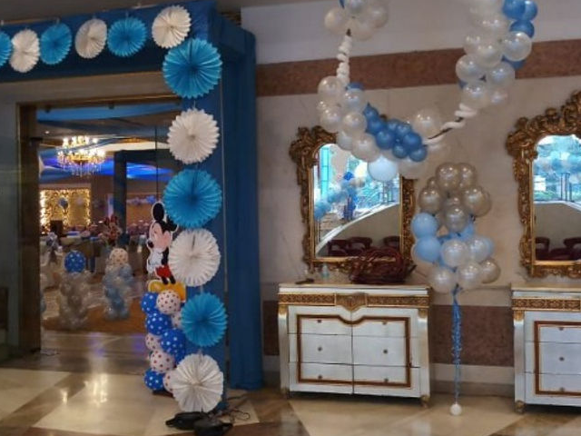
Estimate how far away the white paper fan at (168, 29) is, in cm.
519.1
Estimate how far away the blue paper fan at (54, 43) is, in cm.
555.1
